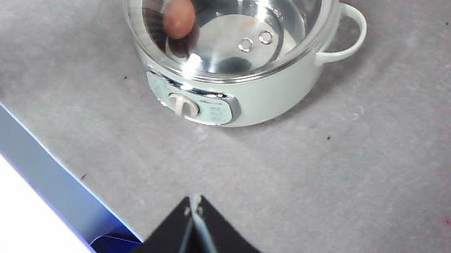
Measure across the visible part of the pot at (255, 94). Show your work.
Physical size ≈ 25.0 cm
Edge pixels: (131, 33), (366, 33)
Apparent size = 366 − 131 = 235 px
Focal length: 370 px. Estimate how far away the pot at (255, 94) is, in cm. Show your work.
Depth = focal length × physical size / apparent size = 370 × 25.0 / 235 = 39.4 cm
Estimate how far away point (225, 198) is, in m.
0.467
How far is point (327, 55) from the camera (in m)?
0.388
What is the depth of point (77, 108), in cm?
54.2
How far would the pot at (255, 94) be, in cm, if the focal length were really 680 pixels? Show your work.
Depth = focal length × physical size / apparent size = 680 × 25.0 / 235 = 72.3 cm
